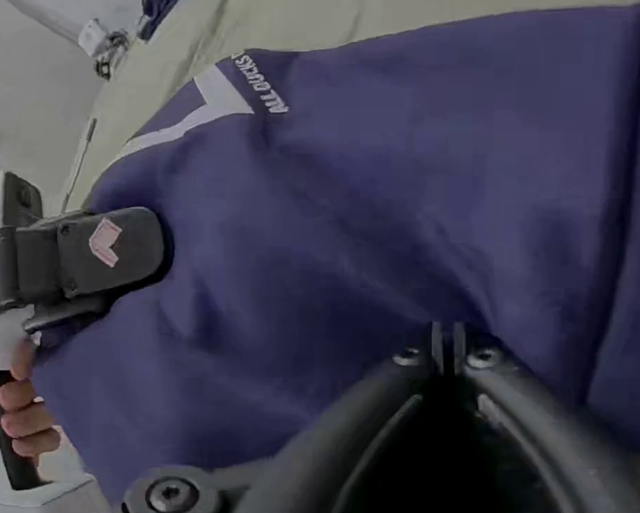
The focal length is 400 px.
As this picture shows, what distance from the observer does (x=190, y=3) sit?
0.594 metres

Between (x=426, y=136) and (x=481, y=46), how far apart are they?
0.139 feet

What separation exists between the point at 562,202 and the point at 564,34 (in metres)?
0.064

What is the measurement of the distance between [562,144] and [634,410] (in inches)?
3.25

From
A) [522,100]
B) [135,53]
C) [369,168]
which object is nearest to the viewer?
[522,100]

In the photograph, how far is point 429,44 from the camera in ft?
0.448

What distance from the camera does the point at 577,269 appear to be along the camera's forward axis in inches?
3.68

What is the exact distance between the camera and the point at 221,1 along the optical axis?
0.447m

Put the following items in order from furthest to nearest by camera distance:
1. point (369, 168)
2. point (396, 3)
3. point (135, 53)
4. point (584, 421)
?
point (135, 53) > point (396, 3) > point (369, 168) > point (584, 421)

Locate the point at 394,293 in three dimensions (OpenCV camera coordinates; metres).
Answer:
(0.023, 0.012, 0.123)

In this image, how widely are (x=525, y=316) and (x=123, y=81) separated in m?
0.995

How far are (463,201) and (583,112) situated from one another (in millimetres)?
48

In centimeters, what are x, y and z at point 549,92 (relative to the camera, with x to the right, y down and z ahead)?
(7.3, -5.1, 10.4)

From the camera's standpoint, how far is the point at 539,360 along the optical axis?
95 millimetres

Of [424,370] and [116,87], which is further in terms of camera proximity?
[116,87]

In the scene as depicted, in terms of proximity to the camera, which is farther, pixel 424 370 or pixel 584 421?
pixel 424 370

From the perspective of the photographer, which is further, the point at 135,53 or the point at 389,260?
the point at 135,53

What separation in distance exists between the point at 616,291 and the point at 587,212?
0.97 inches

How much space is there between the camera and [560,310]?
94 mm

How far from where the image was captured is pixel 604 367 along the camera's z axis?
89 mm

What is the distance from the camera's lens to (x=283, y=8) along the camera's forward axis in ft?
1.011

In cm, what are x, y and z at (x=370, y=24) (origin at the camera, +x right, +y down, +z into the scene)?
(2.5, -14.1, 21.4)

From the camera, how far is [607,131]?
90 millimetres
